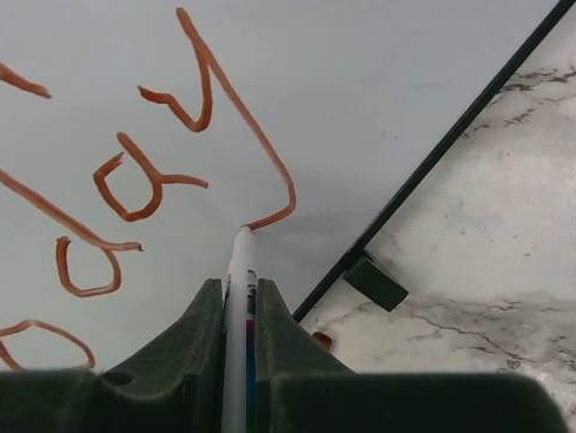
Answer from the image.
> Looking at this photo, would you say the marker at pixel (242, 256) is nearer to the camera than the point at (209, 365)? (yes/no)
No.
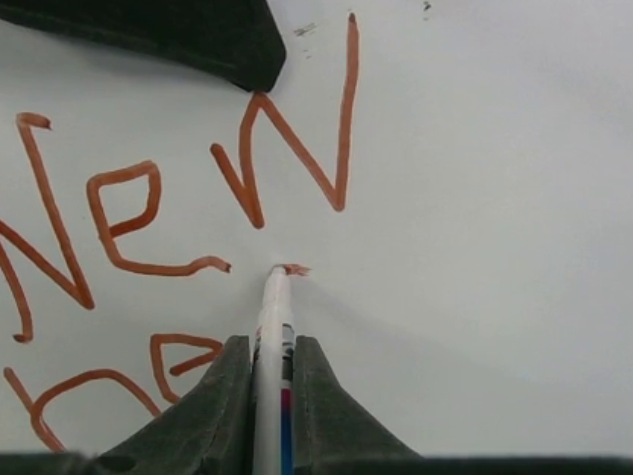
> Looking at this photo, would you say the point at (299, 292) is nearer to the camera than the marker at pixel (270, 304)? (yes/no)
No.
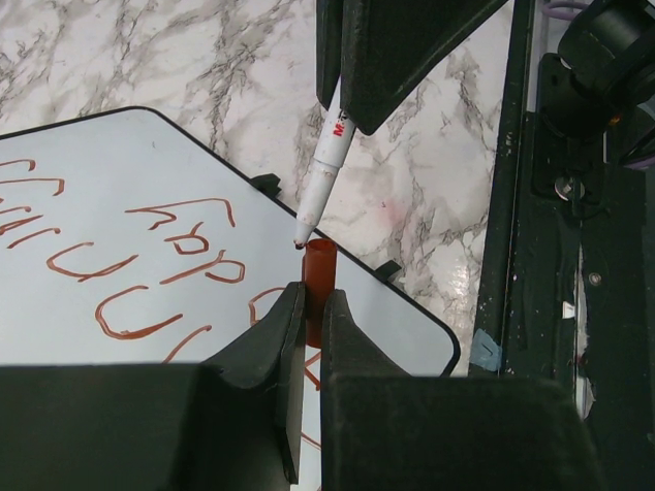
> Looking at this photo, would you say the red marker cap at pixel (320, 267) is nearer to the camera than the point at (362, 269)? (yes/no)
Yes.
